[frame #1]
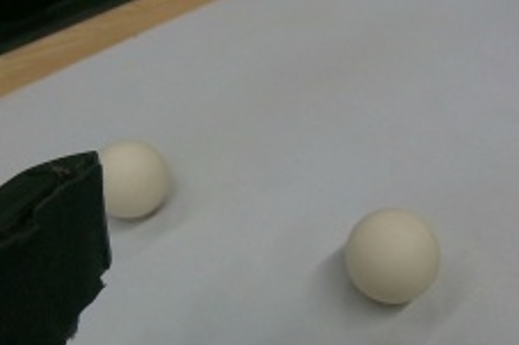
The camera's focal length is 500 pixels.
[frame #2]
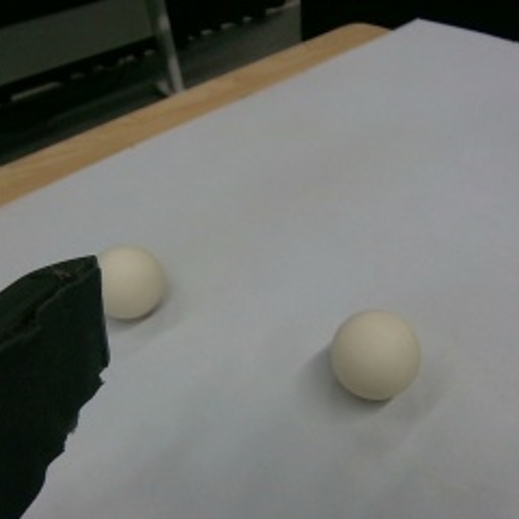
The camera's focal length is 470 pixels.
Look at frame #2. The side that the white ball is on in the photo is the right.
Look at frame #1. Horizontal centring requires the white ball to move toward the left.
